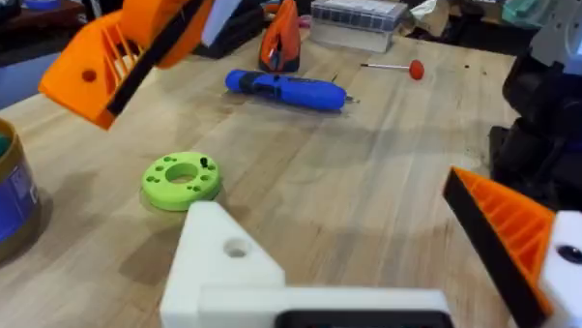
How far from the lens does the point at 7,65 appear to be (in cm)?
128.0

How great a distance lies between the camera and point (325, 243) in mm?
362

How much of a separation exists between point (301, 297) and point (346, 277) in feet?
0.77

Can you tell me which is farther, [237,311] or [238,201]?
[238,201]

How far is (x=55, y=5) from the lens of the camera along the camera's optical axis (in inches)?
51.29

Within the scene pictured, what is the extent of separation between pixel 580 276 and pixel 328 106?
0.45 metres

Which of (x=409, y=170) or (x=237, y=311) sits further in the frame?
(x=409, y=170)

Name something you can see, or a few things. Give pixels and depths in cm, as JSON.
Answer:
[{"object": "bare white holder", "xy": [226, 266], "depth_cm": 12.1}, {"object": "orange-tipped block", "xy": [508, 231], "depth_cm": 16.6}]

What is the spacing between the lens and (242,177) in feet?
1.43

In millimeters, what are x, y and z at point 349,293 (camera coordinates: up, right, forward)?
(-38, 17, 103)

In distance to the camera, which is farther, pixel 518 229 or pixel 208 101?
pixel 208 101

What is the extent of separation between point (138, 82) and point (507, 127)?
56.7 centimetres

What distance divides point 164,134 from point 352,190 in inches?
10.92

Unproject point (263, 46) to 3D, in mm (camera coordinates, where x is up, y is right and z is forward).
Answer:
(222, -52, 666)

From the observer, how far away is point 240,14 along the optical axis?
76.0 cm

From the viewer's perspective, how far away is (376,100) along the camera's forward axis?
621 mm

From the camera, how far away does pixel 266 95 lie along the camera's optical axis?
1.935 ft

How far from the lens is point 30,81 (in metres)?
1.30
